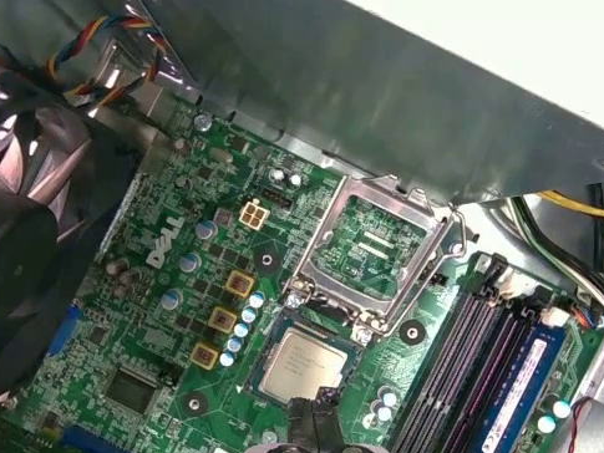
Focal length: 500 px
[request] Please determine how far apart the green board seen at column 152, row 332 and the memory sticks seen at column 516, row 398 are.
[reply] 0.16 m
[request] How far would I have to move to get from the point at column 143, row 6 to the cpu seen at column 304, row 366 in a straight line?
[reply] 0.16 m
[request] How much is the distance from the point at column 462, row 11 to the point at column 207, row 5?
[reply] 0.07 m
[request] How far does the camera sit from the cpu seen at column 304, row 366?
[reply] 0.22 m
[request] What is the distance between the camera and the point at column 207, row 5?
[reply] 0.12 m
